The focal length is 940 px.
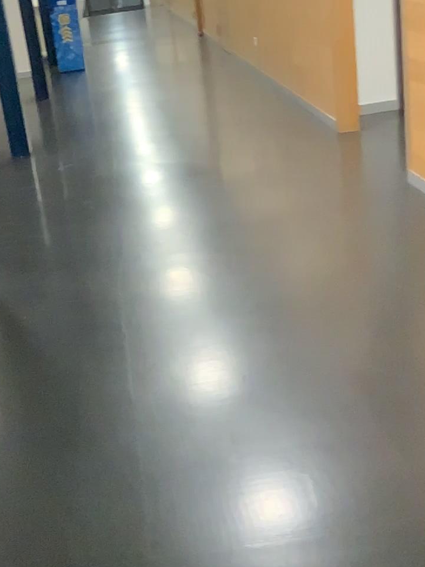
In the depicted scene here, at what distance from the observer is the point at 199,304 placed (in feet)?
12.6

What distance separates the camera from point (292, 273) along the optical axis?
406cm

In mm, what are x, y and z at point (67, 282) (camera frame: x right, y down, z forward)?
(-664, -6, 4262)

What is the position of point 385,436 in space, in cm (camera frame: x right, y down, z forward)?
(49, 44, 274)

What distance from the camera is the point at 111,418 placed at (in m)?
3.01

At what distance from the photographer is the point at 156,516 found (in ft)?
8.15

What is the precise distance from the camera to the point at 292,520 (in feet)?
7.86

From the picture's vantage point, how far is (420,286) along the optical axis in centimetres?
376

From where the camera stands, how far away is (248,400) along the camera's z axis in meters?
3.03

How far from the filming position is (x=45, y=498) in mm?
2617

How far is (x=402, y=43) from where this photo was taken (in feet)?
16.0
